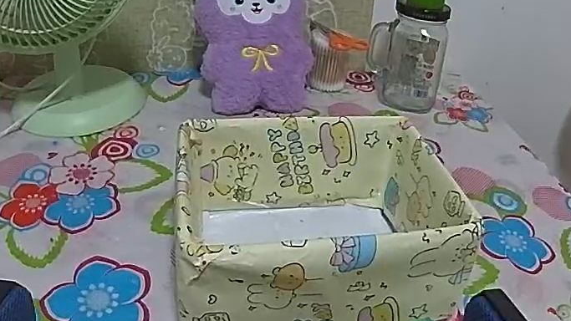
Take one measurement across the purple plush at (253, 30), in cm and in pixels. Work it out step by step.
Physical size ≈ 13.1 cm
Edge pixels: (203, 37), (307, 24)
Apparent size = sqrt((307 - 203)^2 + (37 - 24)^2) = 105 px
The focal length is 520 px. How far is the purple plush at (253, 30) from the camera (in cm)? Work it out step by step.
Distance from the camera = focal length * physical size / apparent size = 520 * 13.1 / 105 = 64.9 cm
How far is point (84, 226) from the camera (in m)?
0.44
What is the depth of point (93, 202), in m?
0.47
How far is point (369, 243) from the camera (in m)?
0.29
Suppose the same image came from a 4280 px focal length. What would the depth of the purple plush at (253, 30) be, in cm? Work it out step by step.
Distance from the camera = focal length * physical size / apparent size = 4280 * 13.1 / 105 = 534.0 cm
